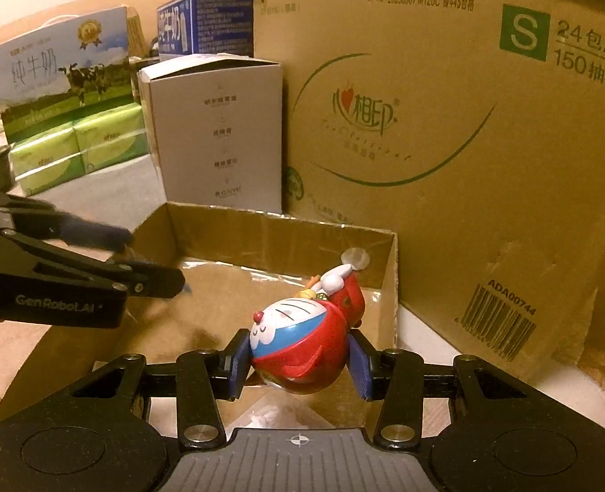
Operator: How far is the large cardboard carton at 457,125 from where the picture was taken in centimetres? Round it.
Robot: 19
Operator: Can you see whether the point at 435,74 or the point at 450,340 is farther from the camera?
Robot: point at 450,340
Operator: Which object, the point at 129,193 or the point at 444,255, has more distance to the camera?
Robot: point at 129,193
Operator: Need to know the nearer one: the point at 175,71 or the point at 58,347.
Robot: point at 58,347
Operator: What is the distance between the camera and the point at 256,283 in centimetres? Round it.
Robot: 30
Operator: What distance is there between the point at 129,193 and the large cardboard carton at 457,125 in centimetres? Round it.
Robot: 44
